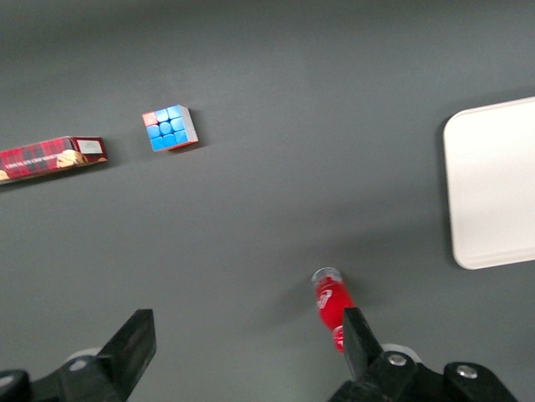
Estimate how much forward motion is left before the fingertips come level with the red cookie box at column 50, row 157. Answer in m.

Around 0.312 metres.

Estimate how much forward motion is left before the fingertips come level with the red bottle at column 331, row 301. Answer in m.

Around 0.285 metres.

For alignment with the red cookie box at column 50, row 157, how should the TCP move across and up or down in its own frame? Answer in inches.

Left 11.7 inches; up 2.7 inches.

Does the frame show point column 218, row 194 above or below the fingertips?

Above.

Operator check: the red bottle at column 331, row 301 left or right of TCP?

Right.

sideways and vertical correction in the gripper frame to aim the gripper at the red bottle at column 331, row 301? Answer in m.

Right 0.102 metres; down 0.135 metres.

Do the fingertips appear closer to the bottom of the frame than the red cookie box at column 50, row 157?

Yes.

